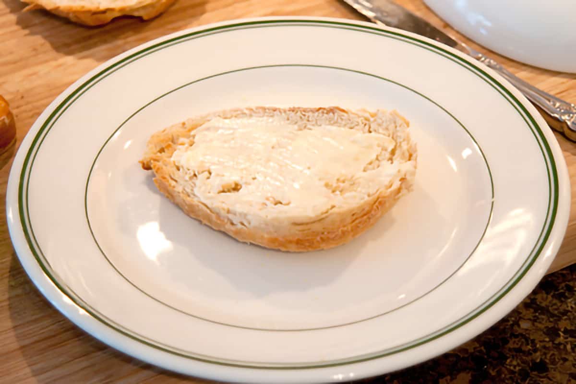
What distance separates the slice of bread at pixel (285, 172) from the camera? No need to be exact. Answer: Estimated at 336 mm.
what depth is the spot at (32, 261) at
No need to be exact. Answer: About 305 mm from the camera.
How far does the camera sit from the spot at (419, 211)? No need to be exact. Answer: Roughly 347 mm from the viewpoint.
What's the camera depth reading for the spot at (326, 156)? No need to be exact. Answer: Maybe 342 mm.
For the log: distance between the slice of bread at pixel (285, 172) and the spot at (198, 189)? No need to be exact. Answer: Looks like 36 mm.
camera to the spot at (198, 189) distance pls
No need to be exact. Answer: Maybe 337 mm.
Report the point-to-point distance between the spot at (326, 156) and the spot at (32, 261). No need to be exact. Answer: Best guess: 124 mm.
